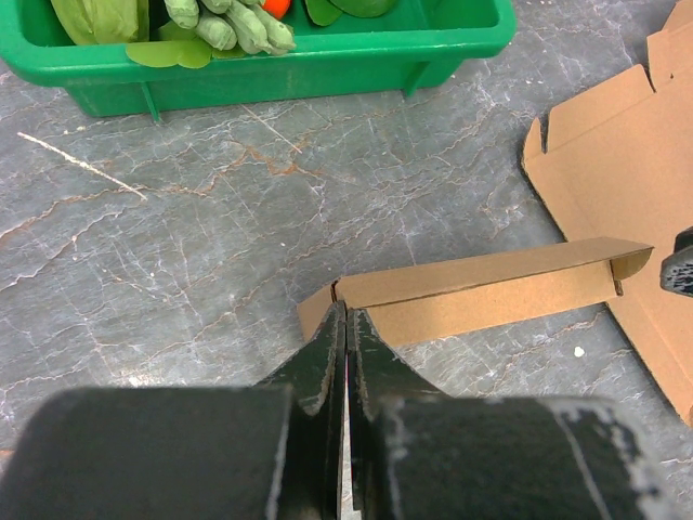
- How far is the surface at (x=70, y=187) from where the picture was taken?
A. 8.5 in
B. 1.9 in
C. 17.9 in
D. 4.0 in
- A.
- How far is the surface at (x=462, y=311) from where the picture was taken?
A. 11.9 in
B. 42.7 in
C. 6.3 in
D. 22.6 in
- C.
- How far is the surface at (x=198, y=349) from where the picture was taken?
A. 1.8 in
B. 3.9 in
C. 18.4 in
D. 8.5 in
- D.
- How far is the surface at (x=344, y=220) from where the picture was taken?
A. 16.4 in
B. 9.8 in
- B.
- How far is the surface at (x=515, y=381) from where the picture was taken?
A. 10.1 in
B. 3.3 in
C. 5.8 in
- A.
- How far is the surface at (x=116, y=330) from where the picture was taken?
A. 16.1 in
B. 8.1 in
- B.
